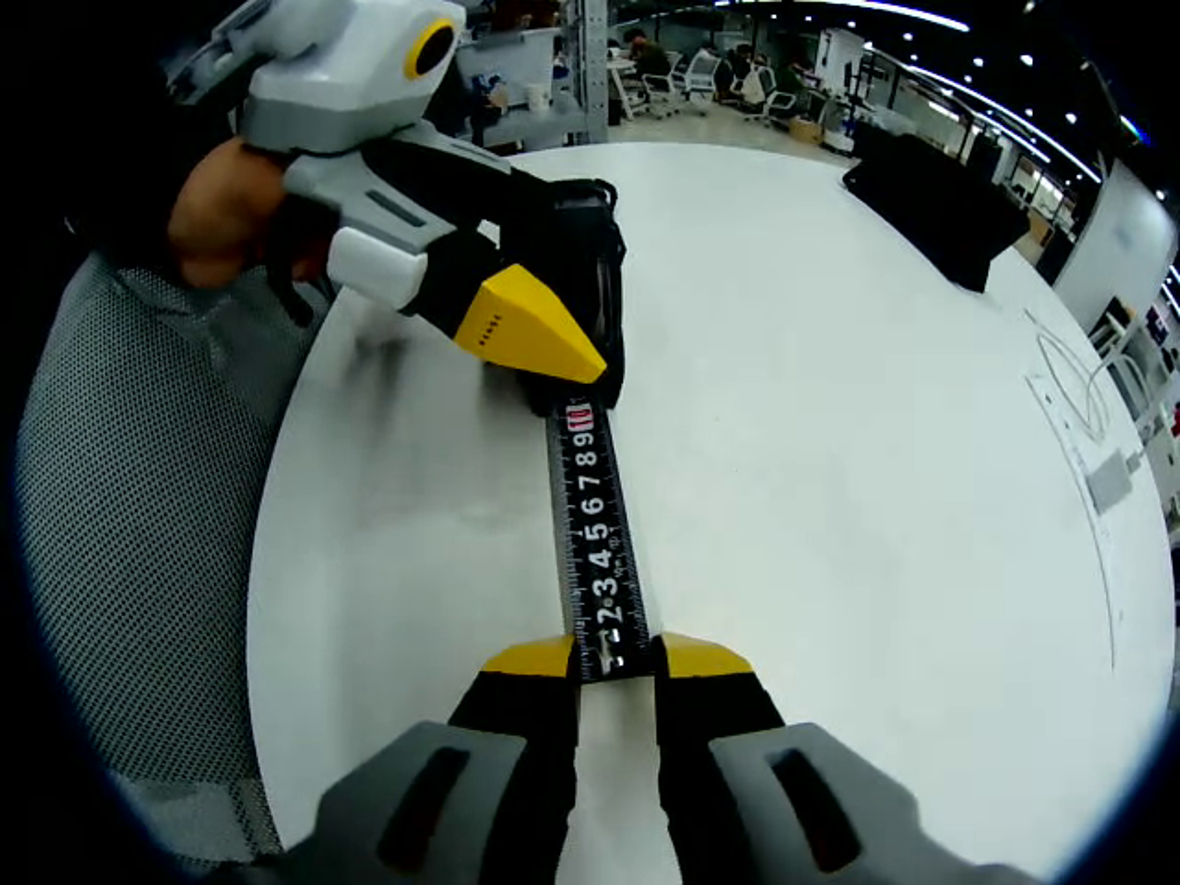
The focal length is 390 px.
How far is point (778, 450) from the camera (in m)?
0.161
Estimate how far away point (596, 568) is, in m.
0.124
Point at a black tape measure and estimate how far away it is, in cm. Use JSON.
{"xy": [600, 576], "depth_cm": 12.3}
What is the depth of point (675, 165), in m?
0.344
